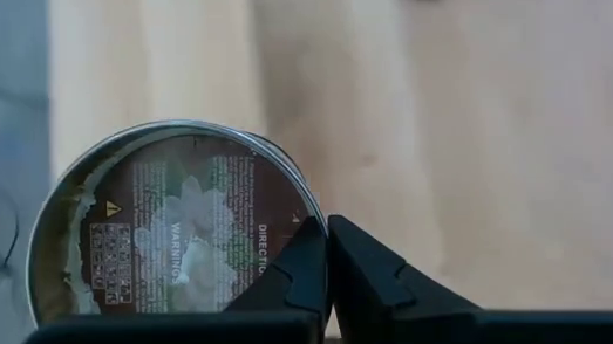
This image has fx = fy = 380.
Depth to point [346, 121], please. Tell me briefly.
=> Relative to the camera, point [346, 121] sits at a depth of 0.388 metres.
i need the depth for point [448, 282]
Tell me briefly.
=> In camera coordinates, point [448, 282] has a depth of 0.346 metres.
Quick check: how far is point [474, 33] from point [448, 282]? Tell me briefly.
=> The estimated distance from point [448, 282] to point [474, 33] is 0.230 metres.
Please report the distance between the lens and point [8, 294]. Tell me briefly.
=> Relative to the camera, point [8, 294] sits at a depth of 1.710 metres.
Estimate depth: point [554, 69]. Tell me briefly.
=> The distance between the lens and point [554, 69] is 0.336 metres.
